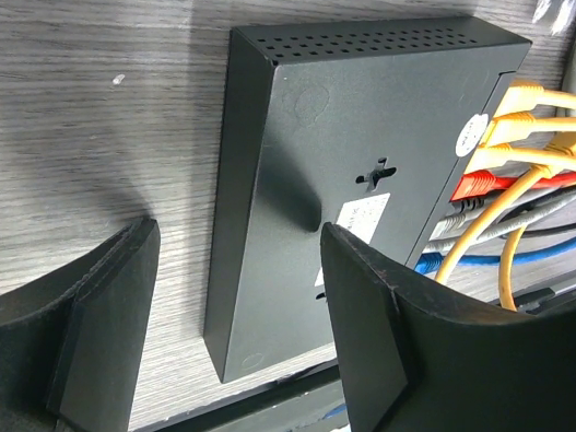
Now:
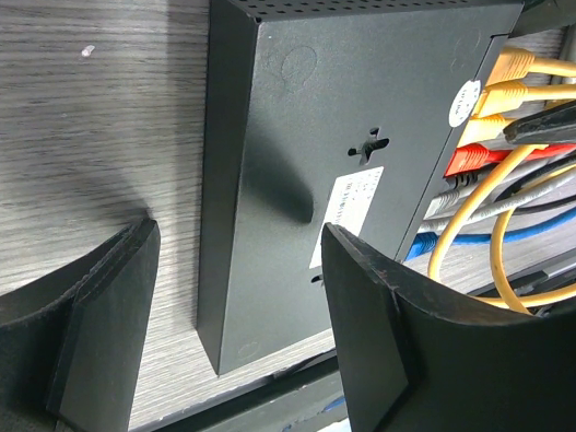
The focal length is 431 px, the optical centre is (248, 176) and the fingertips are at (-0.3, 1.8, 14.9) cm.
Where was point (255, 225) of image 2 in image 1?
[266, 242]
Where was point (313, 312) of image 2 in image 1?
[317, 326]
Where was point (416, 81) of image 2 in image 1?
[424, 116]
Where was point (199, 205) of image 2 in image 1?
[212, 220]
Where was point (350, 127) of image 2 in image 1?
[358, 157]
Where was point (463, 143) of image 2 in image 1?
[470, 170]
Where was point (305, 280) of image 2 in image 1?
[310, 297]
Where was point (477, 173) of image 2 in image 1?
[483, 198]
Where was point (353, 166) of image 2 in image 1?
[360, 193]
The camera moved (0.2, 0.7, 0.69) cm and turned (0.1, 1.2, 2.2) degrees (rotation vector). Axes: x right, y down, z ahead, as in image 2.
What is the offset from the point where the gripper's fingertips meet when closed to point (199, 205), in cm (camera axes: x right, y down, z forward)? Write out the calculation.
In image 1: (212, 220)
Lens distortion: small
With the camera's turn undone = (212, 220) rotated by (-0.1, -1.2, -2.2) degrees = (205, 222)
Parallax in y = 222 - 205 = 17 px
Pixels from centre = 222 - 176 = 46 px
Depth = (focal length · move down - pixels from centre · move ahead) / parallax = (431 · 0.7 - 46 · 0.69) / 17 = (301.7 - 31.74) / 17 = 269.96 / 17 = 15.9 cm
Right of the camera = (x - centre x) · depth / focal length = (199 - 248) · 15.9 / 431 = -1.8 cm
Down from the camera = (y - centre y) · depth / focal length = (205 - 176) · 15.9 / 431 = 1.1 cm
Offset = (right, down, depth) - fingertips = (-1.8, 1.1, 15.9) - (-0.3, 1.8, 14.9) = (-1.5, -0.7, 1.0) cm
Is that point where the fingertips would close? maybe
